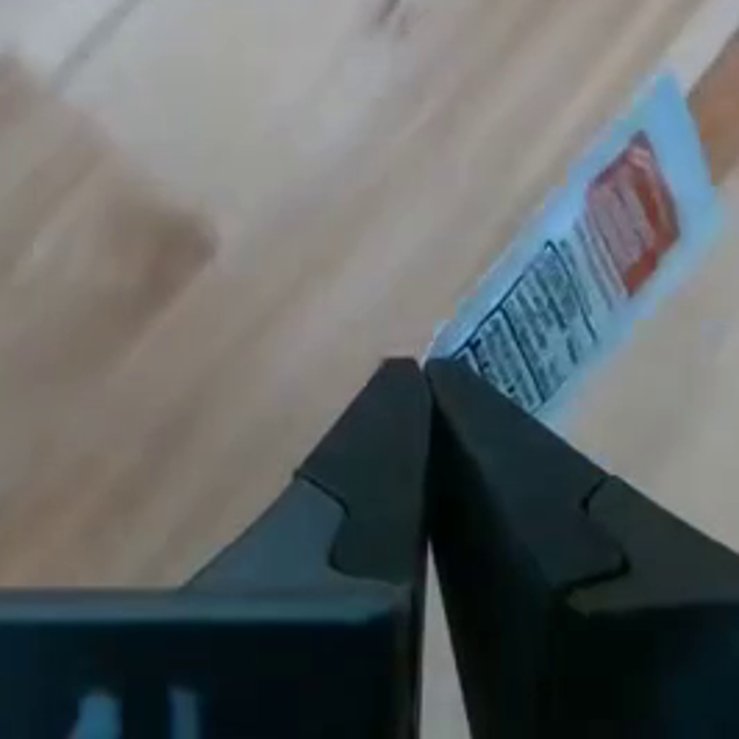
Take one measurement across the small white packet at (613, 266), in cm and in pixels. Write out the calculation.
True span ≈ 2.6 cm
Endpoints: (541, 208), (655, 301)
Span in pixels = sqrt((655 - 541)^2 + (301 - 208)^2) = 147 px
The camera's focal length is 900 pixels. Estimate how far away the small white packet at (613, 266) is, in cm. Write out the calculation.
Depth = focal length * true span / span in pixels = 900 * 2.6 / 147 = 15.9 cm
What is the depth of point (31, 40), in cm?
13.2
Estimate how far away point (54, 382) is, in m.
0.128
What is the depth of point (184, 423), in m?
0.132
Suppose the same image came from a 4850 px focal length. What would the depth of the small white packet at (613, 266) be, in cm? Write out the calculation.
Depth = focal length * true span / span in pixels = 4850 * 2.6 / 147 = 85.8 cm
